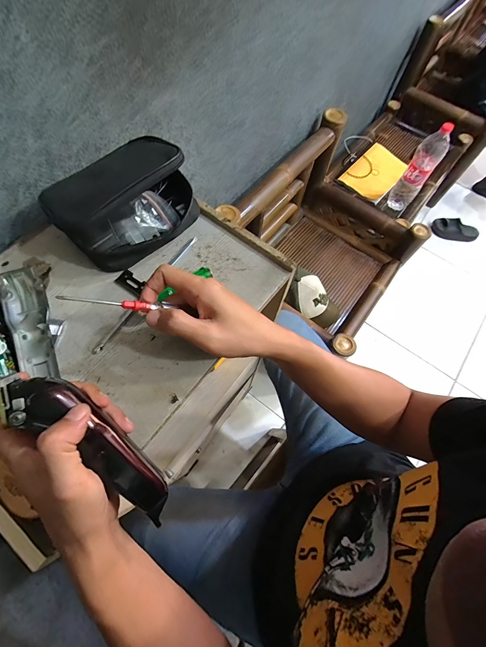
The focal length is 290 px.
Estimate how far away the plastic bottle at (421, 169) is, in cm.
108.7
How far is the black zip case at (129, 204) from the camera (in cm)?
34.7
